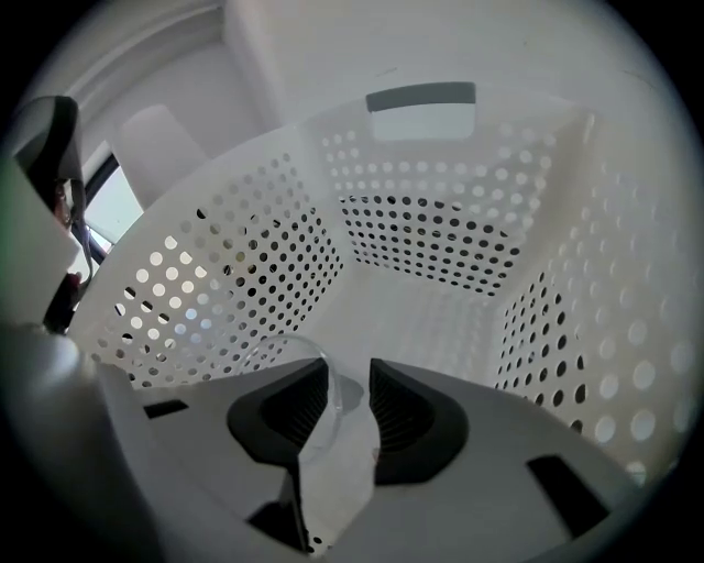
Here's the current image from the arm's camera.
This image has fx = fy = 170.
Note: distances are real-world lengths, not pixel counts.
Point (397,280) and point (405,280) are 0.014 meters apart.
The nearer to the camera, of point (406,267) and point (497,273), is point (497,273).
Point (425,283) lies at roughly 0.272 meters from the camera.
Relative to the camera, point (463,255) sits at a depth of 0.202 meters.
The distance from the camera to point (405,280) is 0.286 meters.
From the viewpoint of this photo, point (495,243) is 0.164 meters away.
